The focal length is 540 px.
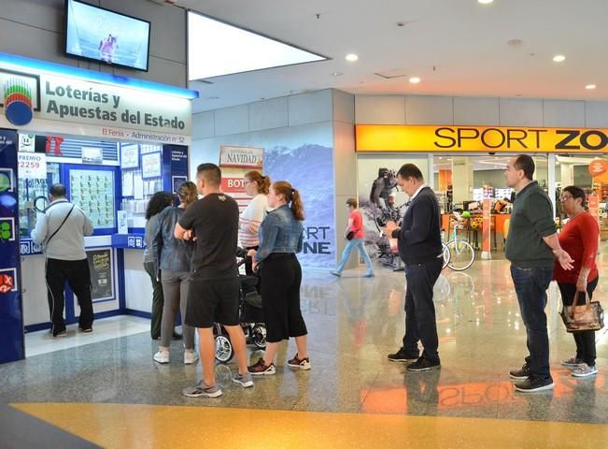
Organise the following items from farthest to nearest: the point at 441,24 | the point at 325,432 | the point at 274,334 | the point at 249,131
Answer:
the point at 249,131 → the point at 441,24 → the point at 274,334 → the point at 325,432

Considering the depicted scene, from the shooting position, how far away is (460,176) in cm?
1367

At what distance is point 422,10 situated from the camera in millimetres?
6719

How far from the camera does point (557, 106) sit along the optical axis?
12602mm

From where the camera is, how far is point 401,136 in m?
11.6

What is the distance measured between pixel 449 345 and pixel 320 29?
4.53 meters

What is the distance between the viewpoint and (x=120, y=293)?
657 cm

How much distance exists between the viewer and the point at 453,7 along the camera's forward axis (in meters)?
6.61

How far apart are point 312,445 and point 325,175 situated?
8.33 m

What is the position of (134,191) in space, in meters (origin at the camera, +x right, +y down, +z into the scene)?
(-1.98, -0.39, 6.32)

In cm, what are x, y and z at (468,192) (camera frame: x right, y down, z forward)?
(419, -82, 1384)

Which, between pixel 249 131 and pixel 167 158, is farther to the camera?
pixel 249 131

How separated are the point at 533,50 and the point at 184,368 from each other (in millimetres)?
7264

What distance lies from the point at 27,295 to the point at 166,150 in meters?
2.09

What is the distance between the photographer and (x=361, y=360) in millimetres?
4582

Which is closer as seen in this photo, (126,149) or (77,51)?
(77,51)

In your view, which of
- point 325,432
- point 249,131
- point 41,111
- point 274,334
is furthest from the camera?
point 249,131

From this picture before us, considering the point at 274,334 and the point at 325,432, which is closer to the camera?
the point at 325,432

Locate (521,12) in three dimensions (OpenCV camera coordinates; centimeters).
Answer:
(274, -266, 684)

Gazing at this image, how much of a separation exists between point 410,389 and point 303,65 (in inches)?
255

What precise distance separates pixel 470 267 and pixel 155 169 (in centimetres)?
727

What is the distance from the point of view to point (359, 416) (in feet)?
11.1

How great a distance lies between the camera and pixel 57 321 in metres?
5.59
